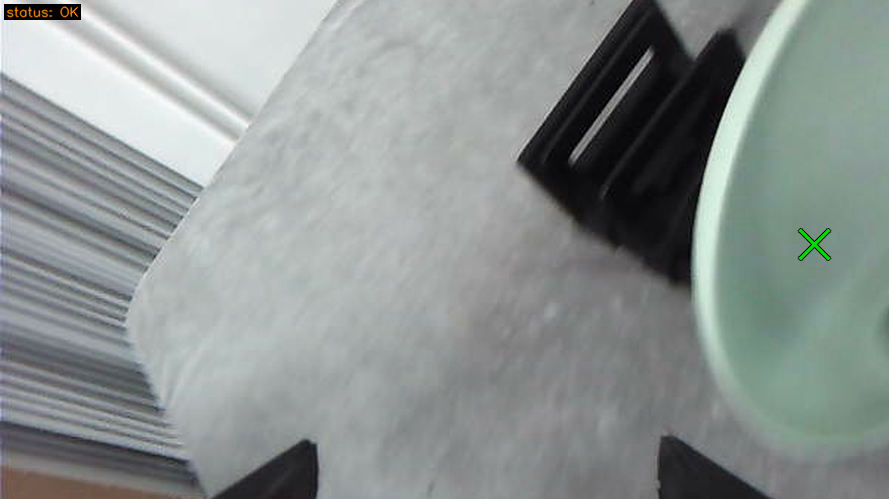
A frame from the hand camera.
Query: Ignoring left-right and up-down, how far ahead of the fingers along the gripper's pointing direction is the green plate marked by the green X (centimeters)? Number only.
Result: 13
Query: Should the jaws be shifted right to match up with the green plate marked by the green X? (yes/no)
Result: Yes
